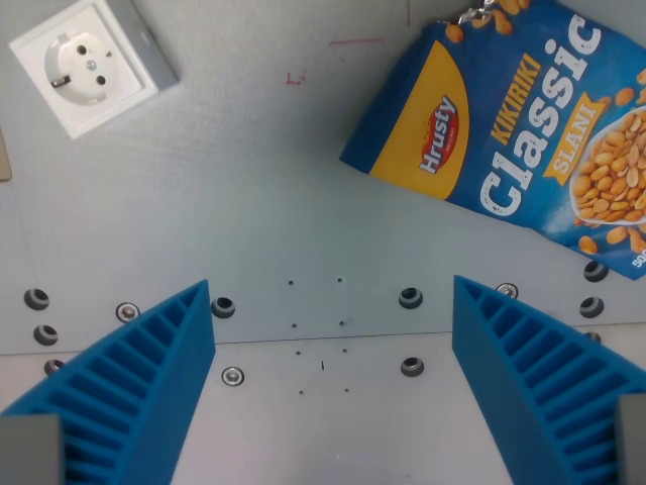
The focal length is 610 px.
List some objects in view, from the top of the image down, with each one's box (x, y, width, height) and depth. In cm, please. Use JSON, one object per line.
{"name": "blue peanut snack bag", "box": [341, 0, 305, 280], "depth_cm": 36.6}
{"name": "white power socket", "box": [10, 0, 168, 138], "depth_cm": 35.4}

